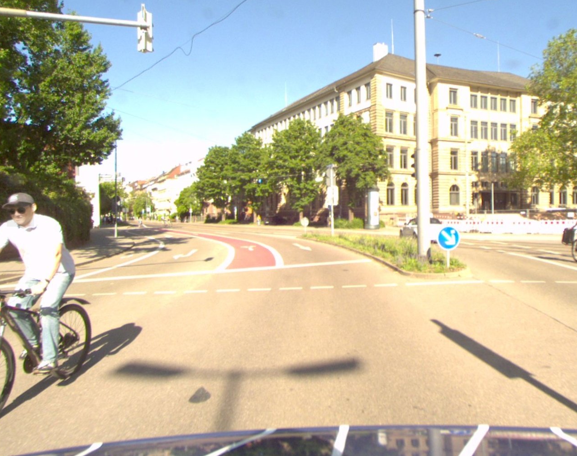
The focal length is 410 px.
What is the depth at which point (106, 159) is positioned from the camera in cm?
3210

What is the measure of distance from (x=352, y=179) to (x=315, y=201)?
20.4 meters

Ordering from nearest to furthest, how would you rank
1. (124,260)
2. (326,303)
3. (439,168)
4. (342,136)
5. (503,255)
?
(326,303)
(503,255)
(124,260)
(342,136)
(439,168)

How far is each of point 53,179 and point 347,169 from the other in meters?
24.7

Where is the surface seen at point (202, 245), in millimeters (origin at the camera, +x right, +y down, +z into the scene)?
(-5083, 1099, 26425)

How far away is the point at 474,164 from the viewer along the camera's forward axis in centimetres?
5442

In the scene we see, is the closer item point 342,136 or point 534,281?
point 534,281

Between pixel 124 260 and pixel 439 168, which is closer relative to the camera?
pixel 124 260

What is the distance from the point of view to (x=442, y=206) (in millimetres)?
52399

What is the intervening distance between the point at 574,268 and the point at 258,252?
13184mm

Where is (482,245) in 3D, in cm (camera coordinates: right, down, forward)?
(999, 90, 1986)

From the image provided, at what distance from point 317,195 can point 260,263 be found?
161 ft

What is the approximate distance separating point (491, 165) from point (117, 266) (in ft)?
173

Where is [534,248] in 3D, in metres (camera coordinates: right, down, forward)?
(11.39, 0.95, 17.57)

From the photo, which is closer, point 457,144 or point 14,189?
point 14,189

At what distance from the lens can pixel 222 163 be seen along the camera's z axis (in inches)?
3214

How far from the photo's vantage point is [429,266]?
10.5m

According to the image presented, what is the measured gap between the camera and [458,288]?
8.53 m

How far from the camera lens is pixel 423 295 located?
8069 millimetres

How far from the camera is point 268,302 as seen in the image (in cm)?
842

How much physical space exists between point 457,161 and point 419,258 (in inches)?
1900

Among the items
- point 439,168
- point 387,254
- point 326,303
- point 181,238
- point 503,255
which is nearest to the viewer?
point 326,303

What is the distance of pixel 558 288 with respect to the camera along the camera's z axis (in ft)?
26.8
